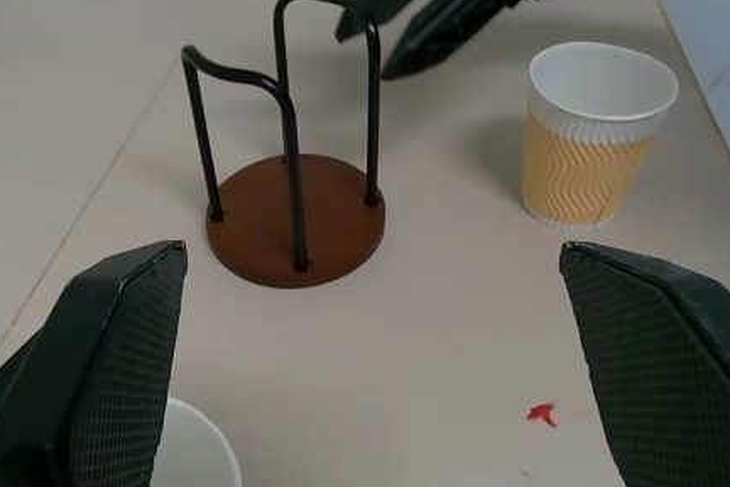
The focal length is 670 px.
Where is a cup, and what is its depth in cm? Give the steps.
Pixel: (600, 98)
Endpoints: (593, 227), (607, 45)
Size in pixels = √((607 - 593)² + (227 - 45)²) = 183 px
Real size ≈ 9.9 cm
Distance from the camera = focal length × real size / size in pixels = 670 × 9.9 / 183 = 36.2 cm
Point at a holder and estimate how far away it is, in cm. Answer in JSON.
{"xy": [262, 237], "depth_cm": 37.1}
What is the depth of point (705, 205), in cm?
37.6
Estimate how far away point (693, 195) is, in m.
0.383
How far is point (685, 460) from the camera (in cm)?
7.2
